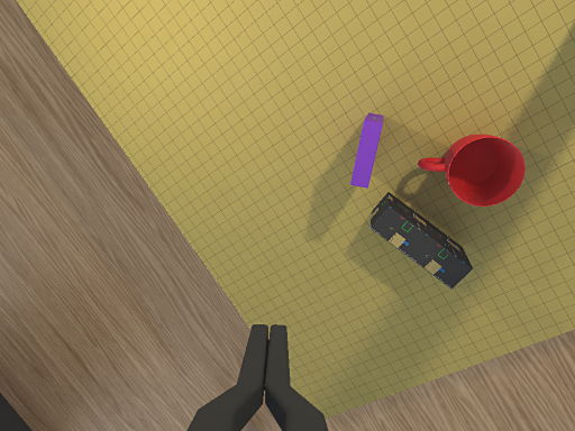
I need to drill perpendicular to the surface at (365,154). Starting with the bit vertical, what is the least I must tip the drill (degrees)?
0 degrees
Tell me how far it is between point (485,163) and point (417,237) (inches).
6 in
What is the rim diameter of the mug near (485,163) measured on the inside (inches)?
3 in
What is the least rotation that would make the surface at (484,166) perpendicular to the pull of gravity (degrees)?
0 degrees
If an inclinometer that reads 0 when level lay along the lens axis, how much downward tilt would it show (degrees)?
68 degrees
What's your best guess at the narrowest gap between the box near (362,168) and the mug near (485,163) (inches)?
2 in
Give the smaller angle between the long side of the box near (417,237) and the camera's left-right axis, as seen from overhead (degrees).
35 degrees
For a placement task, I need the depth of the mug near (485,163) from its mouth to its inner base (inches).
3 in
